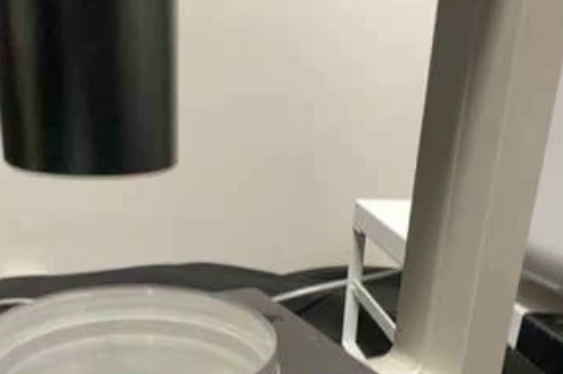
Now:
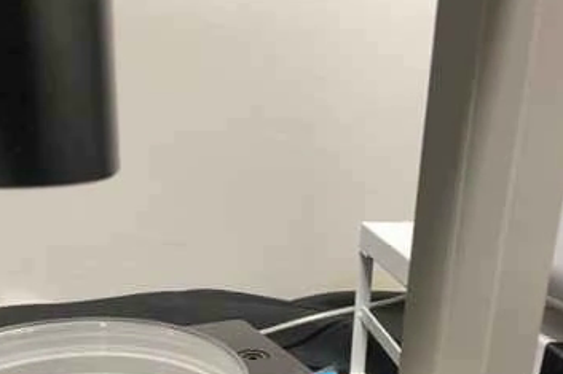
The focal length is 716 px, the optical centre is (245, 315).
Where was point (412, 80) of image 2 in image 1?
[406, 66]
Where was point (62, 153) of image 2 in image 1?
[137, 145]
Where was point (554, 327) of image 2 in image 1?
[530, 298]
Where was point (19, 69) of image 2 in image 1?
[109, 79]
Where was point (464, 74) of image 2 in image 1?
[457, 79]
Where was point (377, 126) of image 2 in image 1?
[372, 110]
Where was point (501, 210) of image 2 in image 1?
[485, 196]
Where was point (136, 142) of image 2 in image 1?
hidden
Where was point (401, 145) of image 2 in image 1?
[394, 129]
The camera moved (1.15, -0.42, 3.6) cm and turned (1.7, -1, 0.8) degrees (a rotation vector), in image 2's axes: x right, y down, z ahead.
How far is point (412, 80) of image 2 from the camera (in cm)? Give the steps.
In image 1: (406, 66)
Lens distortion: small
Without the rotation = (406, 66) rotated by (-1.7, 1, -0.8) degrees = (414, 86)
Disparity in y = 86 - 80 = 6 px, too small to triangulate
Depth by eye: about 75.7 cm
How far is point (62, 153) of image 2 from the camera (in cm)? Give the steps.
In image 1: (137, 145)
Lens distortion: small
Without the rotation = (137, 145) rotated by (-1.7, 1, -0.8) degrees = (148, 169)
Disparity in x = 148 - 62 = 86 px
Pixels from centre = 148 - 245 = -97 px
Depth = (focal length * move right - pixels from centre * move ahead) / disparity = (716 * 1.15 - (-97) * 3.6) / 86 = (823.4 - (-349.2)) / 86 = 1172.6 / 86 = 13.6 cm
